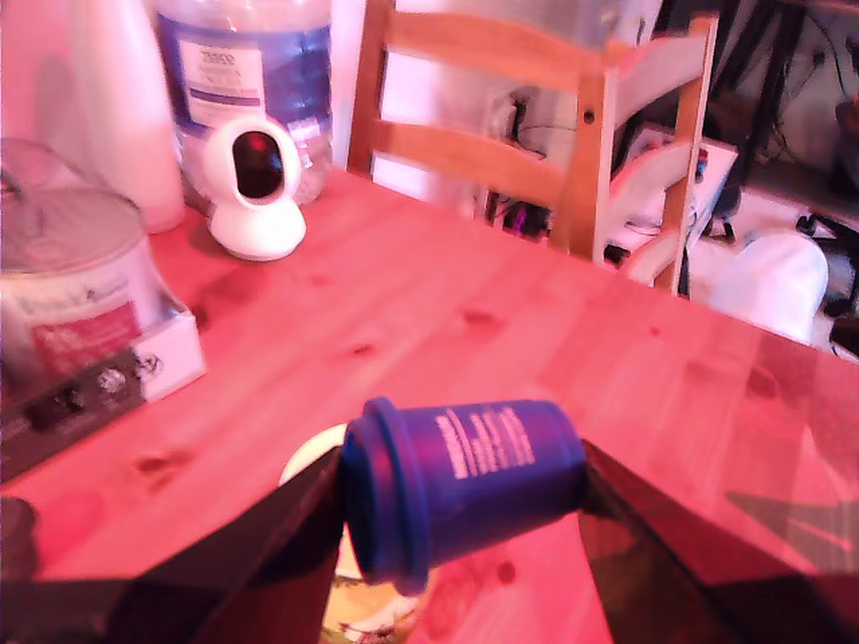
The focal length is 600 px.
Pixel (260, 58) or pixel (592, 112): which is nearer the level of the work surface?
Pixel (592, 112) is lower.
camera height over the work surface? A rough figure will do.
It's 12 inches up.
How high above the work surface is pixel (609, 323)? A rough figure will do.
It's 0 inches up.
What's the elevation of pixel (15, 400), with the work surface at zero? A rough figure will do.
It's 2 inches up.
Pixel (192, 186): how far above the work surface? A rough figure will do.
Its height is 1 inch.
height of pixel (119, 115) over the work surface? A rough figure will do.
It's 4 inches up.
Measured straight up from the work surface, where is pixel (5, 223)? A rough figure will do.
Its height is 5 inches.
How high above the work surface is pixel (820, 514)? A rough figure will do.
Its height is 0 inches.
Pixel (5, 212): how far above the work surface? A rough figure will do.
Its height is 5 inches.
